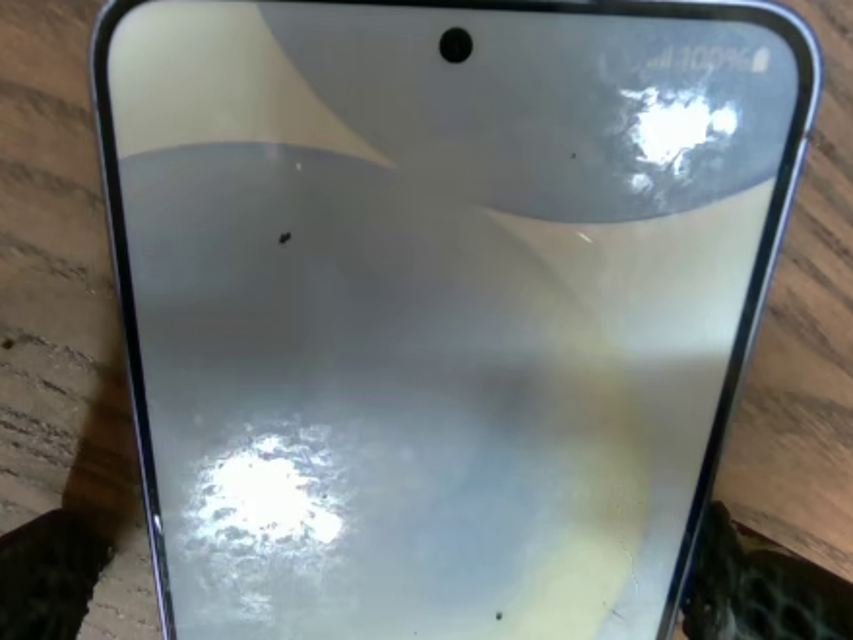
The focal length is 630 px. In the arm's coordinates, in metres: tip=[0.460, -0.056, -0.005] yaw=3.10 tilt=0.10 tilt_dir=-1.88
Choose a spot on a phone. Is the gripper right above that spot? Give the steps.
Phone: pixel (448, 183)
Spot straight below the gripper: (391, 545)
Offset right in the picture: about 0.006 m
Offset up in the picture: about 0.054 m
Picture right, in the arm's axes = (cos(yaw), sin(yaw)) = (cos(3.10), sin(3.10)) = (-0.999, 0.042)
Picture up, in the arm's axes = (-sin(yaw), cos(yaw)) = (-0.042, -0.999)
Move = offset right * picture right + offset up * picture up = 0.006 * (-0.999, 0.042) + 0.054 * (-0.042, -0.999) = (-0.008, -0.054) m
Goal = tip + move = (0.460, -0.056) + (-0.008, -0.054) = (0.452, -0.110) m
Distance to move = sqrt((-0.008)^2 + (-0.054)^2) = 0.055 m
Lined up (within 0.02 m)? 0.055 >= 0.02, so no
